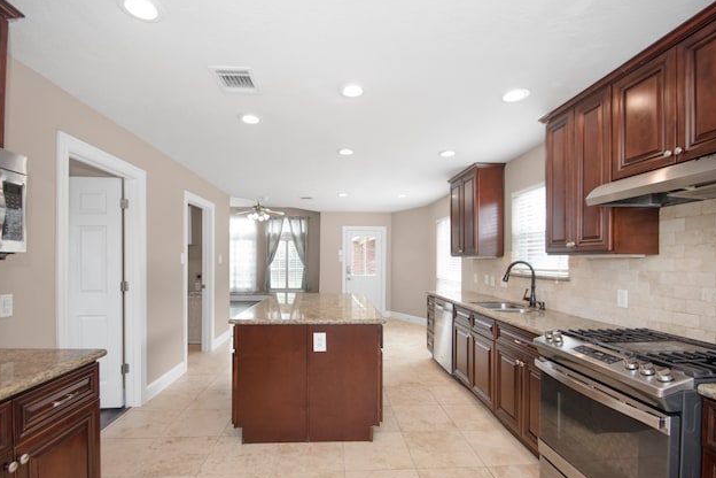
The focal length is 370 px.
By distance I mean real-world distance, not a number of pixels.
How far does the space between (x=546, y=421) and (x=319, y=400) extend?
58.4 inches

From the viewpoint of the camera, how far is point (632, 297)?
91.7 inches

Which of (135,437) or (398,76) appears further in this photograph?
(135,437)

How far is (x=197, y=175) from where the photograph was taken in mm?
4562

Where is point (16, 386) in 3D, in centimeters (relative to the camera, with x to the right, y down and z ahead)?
(-113, 49, 120)

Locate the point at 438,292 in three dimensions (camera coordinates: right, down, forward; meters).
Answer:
(1.00, 0.66, 4.54)

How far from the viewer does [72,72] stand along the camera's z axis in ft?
6.76

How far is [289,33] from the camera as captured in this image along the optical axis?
169 cm

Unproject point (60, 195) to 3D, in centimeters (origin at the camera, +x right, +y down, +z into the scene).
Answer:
(-184, -27, 224)

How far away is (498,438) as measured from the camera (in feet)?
9.01

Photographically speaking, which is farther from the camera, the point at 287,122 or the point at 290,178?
the point at 290,178

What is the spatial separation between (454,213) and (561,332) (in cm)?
260

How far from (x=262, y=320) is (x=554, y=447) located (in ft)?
6.29

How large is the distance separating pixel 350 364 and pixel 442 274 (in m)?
4.04

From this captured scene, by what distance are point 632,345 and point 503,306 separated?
166cm

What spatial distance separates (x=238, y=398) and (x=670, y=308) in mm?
2795

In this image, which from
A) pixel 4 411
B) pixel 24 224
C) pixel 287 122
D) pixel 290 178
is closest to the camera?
pixel 4 411

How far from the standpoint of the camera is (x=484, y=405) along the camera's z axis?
3.18 m

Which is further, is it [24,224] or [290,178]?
[290,178]

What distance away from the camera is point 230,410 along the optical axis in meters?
3.20

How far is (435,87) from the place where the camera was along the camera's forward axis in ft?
7.28

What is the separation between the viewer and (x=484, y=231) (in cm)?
398

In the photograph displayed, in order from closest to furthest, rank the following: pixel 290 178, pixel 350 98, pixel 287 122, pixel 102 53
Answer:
pixel 102 53 → pixel 350 98 → pixel 287 122 → pixel 290 178
